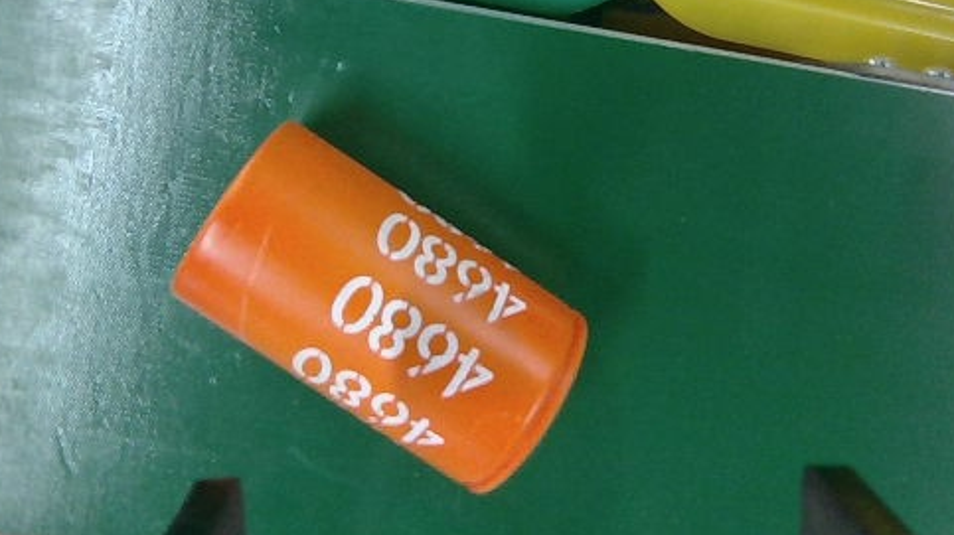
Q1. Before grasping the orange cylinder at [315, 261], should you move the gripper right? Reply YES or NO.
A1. NO

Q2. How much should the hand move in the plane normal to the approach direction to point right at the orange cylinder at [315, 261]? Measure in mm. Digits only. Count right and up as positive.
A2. [-39, 35]

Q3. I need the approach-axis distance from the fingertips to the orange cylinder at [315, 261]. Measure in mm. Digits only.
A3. 29

